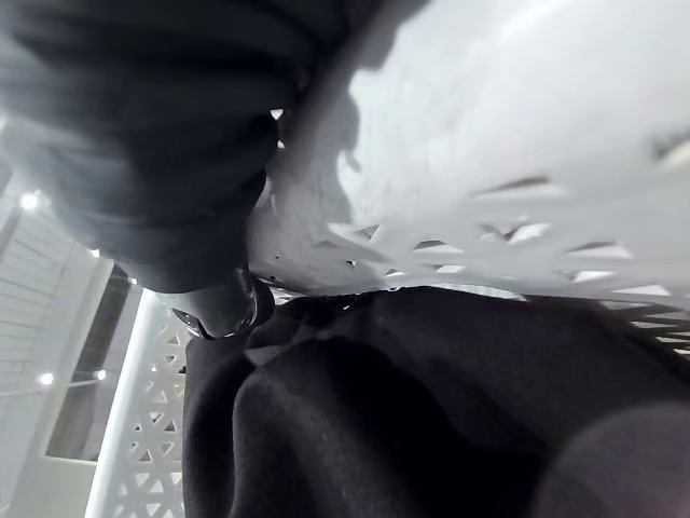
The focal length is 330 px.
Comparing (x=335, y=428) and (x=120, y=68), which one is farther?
(x=335, y=428)

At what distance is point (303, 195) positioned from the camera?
6.3 centimetres

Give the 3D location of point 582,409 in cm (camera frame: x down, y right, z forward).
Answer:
(2.7, 4.8, 6.4)

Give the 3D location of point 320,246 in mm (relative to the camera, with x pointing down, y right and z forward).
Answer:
(-5, -3, 72)

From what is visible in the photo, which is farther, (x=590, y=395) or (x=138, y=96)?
(x=590, y=395)

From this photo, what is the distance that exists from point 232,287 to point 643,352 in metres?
0.09

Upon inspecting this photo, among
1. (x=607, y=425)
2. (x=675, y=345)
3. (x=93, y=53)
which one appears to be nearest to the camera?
(x=93, y=53)

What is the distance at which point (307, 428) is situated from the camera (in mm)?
74

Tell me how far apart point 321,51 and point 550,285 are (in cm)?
6.2

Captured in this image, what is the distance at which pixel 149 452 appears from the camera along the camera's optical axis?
0.542 ft

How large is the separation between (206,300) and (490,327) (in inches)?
2.50

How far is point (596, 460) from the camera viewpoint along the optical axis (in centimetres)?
6.1

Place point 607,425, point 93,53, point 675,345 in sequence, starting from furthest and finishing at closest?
1. point 675,345
2. point 607,425
3. point 93,53

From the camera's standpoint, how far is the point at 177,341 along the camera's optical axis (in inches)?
6.93

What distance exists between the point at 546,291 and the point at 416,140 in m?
0.05

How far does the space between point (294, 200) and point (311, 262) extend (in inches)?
0.75

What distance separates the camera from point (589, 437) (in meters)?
0.06

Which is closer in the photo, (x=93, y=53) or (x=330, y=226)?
(x=93, y=53)

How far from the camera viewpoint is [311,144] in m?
0.06

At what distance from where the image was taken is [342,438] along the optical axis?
0.07 m

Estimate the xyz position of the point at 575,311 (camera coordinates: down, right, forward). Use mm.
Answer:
(9, 53, 73)

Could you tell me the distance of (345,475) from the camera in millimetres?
69

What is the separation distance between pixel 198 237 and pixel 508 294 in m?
0.07
